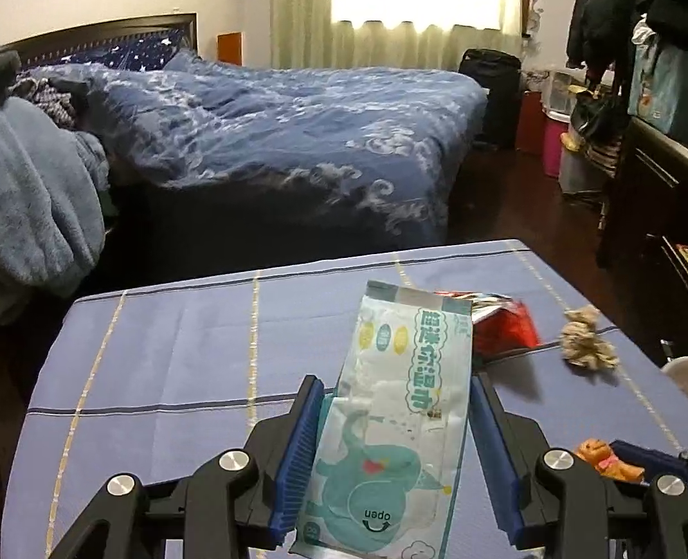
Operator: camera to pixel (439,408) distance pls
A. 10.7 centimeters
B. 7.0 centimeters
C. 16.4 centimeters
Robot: A
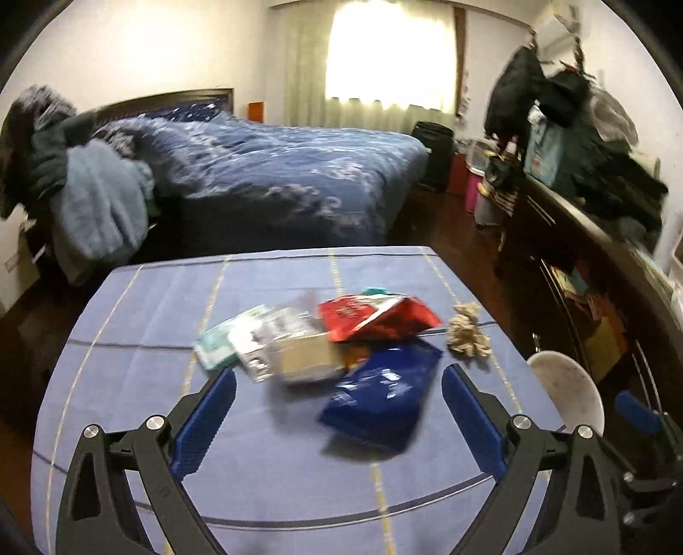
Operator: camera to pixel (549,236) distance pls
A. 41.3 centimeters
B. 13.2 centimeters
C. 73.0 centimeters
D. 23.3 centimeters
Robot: C
